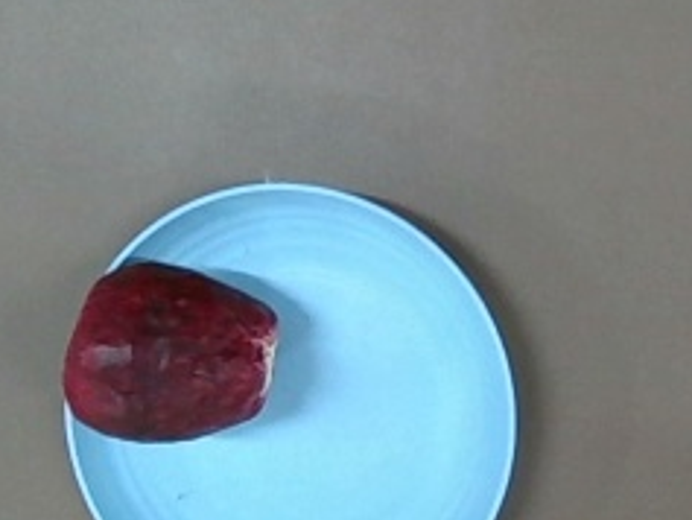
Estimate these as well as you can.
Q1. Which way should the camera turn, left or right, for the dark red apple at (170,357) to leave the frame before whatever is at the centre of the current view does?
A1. right

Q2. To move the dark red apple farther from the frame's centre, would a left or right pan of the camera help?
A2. right

